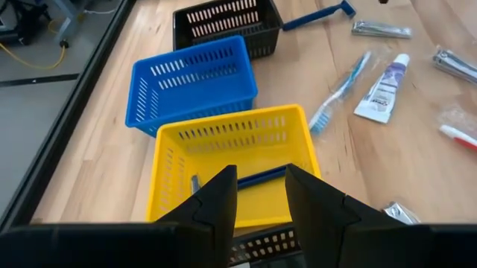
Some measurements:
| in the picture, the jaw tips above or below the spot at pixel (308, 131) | Below |
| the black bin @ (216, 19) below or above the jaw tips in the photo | Above |
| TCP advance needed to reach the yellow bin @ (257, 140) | 16.4 centimeters |
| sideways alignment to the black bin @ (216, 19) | Left 5.2 centimeters |
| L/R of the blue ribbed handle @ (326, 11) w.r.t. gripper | Right |
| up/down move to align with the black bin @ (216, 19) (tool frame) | Up 10.2 centimeters |
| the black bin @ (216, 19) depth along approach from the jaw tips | 34.8 centimeters |
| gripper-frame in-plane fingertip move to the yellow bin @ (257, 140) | Right 0.9 centimeters, then down 4.4 centimeters |
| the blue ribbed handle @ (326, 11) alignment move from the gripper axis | Right 12.9 centimeters, then up 11.4 centimeters |
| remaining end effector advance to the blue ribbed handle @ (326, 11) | 34.0 centimeters |
